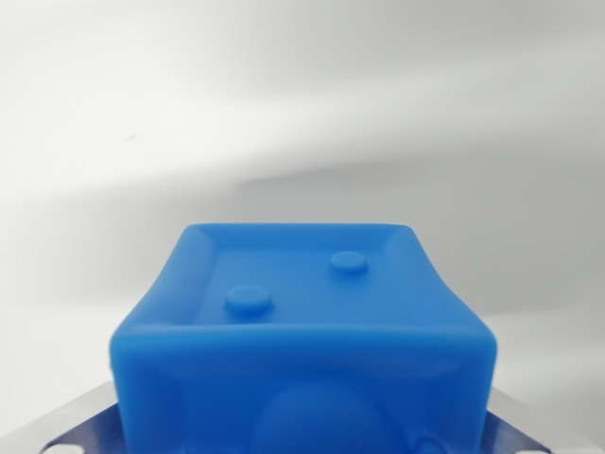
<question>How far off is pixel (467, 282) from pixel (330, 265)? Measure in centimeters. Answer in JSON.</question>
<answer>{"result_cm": 8.3}</answer>
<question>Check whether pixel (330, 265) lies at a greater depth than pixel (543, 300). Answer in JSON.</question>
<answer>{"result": false}</answer>
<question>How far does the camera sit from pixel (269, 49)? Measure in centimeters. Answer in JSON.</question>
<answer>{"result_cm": 13.8}</answer>
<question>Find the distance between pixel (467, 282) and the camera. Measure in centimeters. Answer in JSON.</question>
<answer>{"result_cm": 15.9}</answer>
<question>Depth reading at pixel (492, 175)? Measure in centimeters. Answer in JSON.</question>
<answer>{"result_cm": 14.9}</answer>
